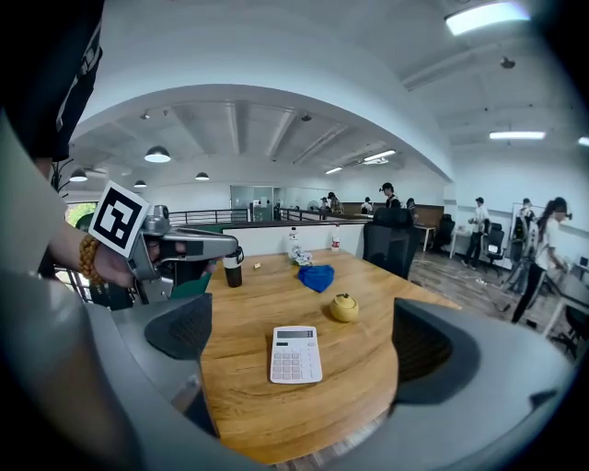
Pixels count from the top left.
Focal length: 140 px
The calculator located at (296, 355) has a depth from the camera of 27.8 cm.
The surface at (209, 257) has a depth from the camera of 16.7 cm.
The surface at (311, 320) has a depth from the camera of 42.3 cm.
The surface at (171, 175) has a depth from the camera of 424.7 cm.
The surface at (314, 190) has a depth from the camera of 603.5 cm.
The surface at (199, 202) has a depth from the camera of 496.7 cm.
